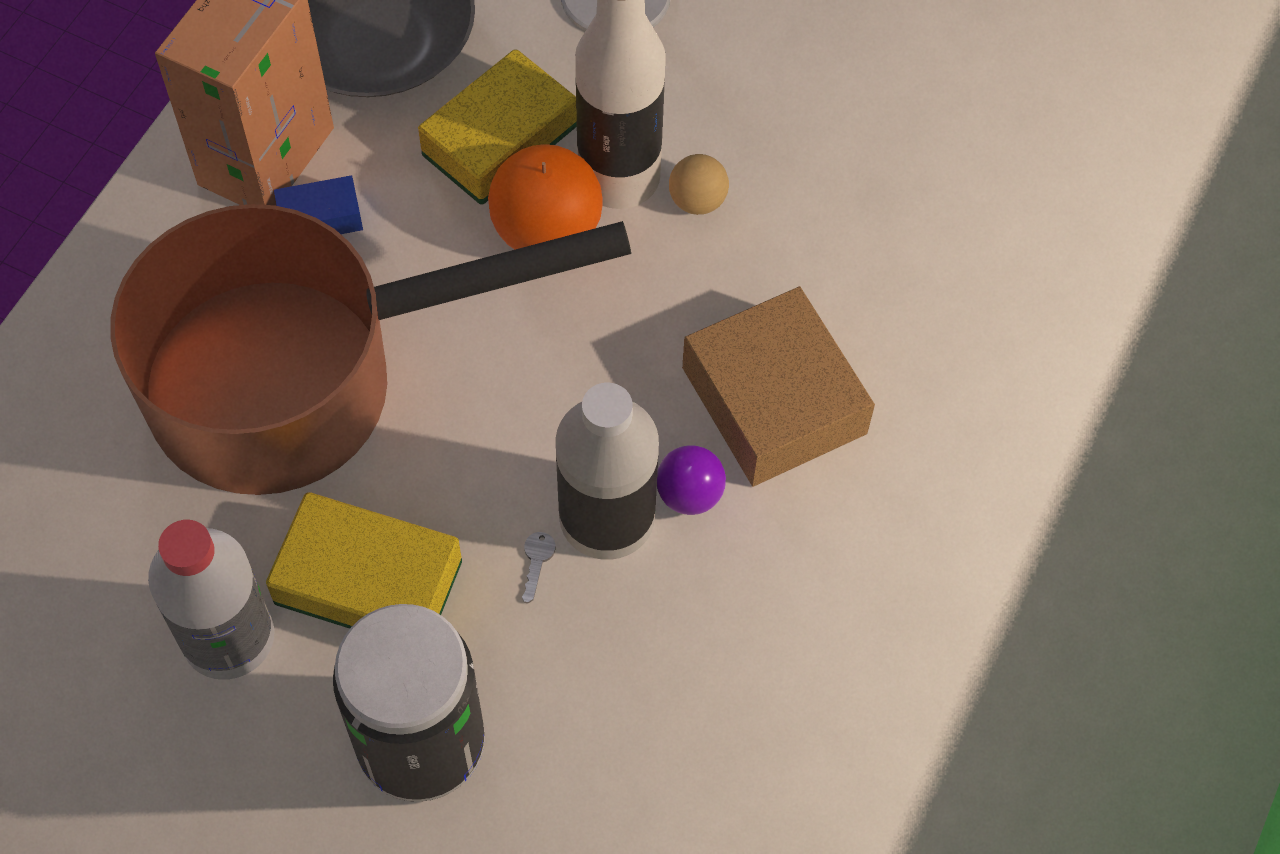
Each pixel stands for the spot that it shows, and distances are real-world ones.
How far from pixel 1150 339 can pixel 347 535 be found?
570 millimetres

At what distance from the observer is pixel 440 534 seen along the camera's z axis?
1.28 meters

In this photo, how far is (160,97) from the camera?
225.0 cm

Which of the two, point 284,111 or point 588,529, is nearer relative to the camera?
point 588,529

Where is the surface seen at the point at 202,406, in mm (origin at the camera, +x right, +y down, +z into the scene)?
(-296, -14, 1354)

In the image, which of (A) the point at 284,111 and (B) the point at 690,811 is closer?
(B) the point at 690,811

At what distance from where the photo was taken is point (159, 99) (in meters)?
2.25

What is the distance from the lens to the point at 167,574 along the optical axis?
1.17 m

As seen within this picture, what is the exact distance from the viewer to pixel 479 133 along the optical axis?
1.42 metres

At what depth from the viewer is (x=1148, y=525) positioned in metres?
1.33

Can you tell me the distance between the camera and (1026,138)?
146.9 cm

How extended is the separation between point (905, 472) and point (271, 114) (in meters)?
0.49

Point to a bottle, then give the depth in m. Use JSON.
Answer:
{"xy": [210, 600], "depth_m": 1.173}

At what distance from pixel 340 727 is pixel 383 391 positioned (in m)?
0.23

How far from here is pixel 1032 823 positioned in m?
1.24

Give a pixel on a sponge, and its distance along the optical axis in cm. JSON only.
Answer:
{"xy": [359, 563], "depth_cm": 127.0}

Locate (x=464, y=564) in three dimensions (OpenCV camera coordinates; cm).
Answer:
(-11.5, 9.0, 130.9)

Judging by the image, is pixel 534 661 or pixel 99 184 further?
pixel 99 184

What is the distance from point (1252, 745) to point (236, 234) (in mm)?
740
